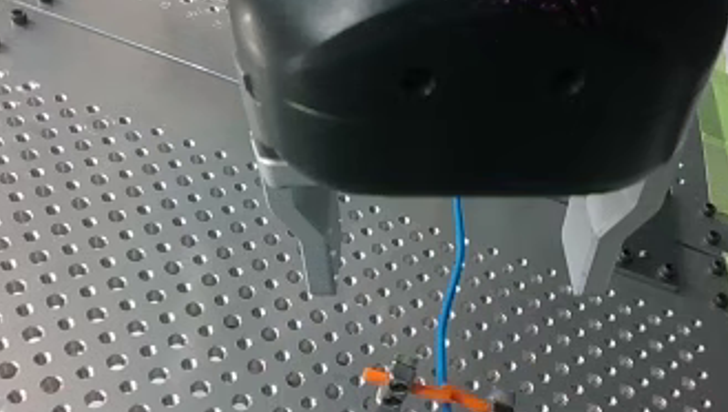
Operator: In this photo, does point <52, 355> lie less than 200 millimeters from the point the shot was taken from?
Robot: No
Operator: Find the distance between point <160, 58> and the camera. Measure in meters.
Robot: Roughly 0.469 meters
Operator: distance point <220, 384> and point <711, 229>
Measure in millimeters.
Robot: Roughly 373 millimeters
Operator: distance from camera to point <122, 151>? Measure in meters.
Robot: Roughly 0.406 meters
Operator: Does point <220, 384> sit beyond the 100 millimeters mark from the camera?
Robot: Yes
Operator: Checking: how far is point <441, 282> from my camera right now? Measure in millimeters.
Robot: Roughly 394 millimeters
